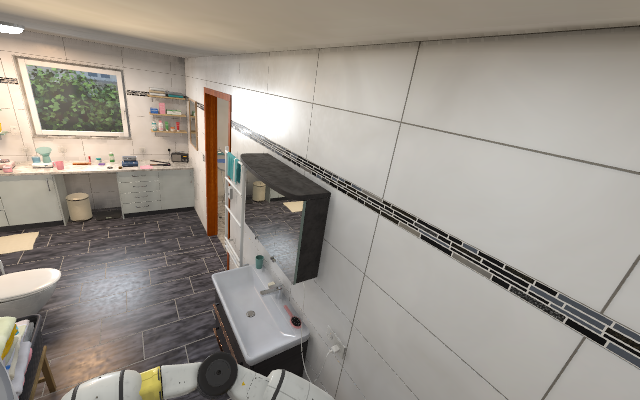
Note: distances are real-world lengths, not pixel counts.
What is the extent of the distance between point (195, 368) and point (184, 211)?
14.055 feet

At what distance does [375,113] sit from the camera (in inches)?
41.92

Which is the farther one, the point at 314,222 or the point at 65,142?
the point at 65,142

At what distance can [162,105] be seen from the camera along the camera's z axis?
4139 millimetres

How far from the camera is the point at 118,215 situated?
13.724 feet

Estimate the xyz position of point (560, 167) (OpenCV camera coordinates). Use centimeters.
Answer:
(55.0, -7.4, 61.8)

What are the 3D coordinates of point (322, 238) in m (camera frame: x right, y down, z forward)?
(0.013, 0.207, 1.456)

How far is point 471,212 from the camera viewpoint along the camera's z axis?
79.5cm

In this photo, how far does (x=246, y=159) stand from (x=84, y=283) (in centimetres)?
260.2

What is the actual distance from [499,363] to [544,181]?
527mm

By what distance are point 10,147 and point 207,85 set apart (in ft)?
9.281

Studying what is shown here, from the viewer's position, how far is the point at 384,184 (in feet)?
3.489

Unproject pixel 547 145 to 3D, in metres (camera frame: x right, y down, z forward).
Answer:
(0.533, -0.128, 0.634)

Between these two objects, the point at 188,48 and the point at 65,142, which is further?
the point at 65,142

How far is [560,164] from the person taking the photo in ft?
2.027

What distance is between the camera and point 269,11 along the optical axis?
788 millimetres

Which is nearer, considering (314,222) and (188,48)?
(314,222)

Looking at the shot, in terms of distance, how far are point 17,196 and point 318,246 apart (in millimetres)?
4239

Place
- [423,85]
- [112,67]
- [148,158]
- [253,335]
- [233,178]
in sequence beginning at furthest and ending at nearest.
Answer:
[148,158], [112,67], [233,178], [253,335], [423,85]

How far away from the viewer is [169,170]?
4.213 metres

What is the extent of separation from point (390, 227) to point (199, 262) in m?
3.070

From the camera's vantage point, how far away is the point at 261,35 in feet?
3.958

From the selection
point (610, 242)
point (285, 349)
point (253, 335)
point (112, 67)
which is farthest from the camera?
point (112, 67)
